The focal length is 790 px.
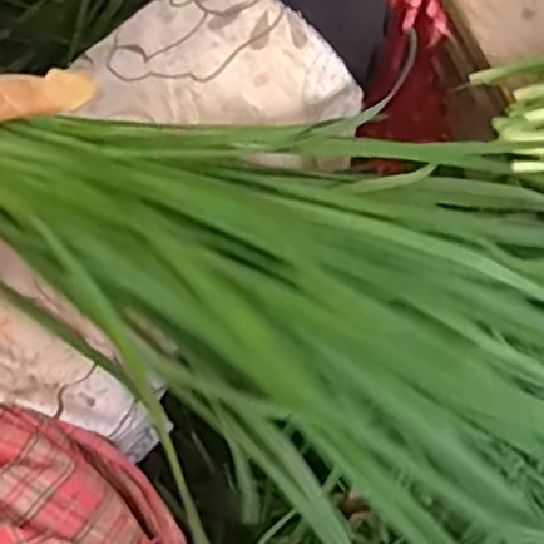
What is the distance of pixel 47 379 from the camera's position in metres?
0.38

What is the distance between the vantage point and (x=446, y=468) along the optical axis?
31.9cm

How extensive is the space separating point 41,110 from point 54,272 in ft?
0.23

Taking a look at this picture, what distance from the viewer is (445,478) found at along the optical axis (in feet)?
1.04

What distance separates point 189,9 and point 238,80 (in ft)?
0.15

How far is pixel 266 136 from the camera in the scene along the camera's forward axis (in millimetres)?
361

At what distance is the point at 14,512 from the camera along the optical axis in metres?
0.35

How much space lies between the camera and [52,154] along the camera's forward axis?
1.016 feet

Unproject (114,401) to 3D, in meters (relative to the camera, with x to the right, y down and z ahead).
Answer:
(-0.081, 0.065, 0.408)

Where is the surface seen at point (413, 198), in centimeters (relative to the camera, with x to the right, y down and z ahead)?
(6.7, -3.6, 38.4)

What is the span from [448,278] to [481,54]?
15.2 centimetres

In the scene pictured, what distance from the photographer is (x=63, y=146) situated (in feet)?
1.02

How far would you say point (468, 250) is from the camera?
37.8cm

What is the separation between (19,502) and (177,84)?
0.675ft

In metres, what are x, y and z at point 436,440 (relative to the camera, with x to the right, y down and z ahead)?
(0.062, 0.064, 0.321)

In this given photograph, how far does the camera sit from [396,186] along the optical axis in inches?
15.20
